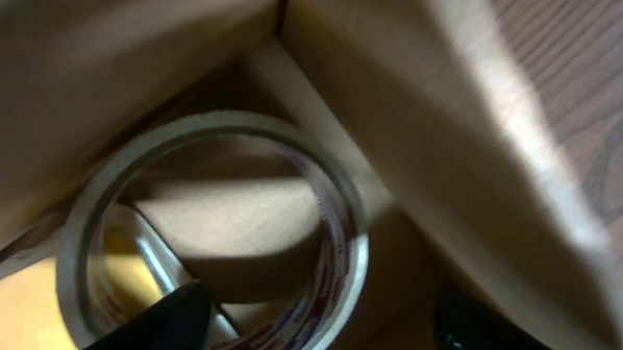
Quick one: depth of the surface at column 248, row 319, in inches? 5.5
Tell me how far it is between the surface at column 269, row 163 and the surface at column 615, row 39. Measure in inches. 6.1
Who's farther from the camera here, the surface at column 615, row 39 or the surface at column 160, row 344? surface at column 615, row 39
What's farther from the viewpoint: the surface at column 452, row 318 or the surface at column 269, row 163? surface at column 269, row 163
From the viewpoint of this shot, is the surface at column 440, row 226 under 4 in away? Reply YES or NO. NO
Can you estimate how far the surface at column 248, row 319 is from the surface at column 452, row 318, in inches? 3.5
Can you tell how far the surface at column 503, row 83 is from the camera, in inches? 5.4
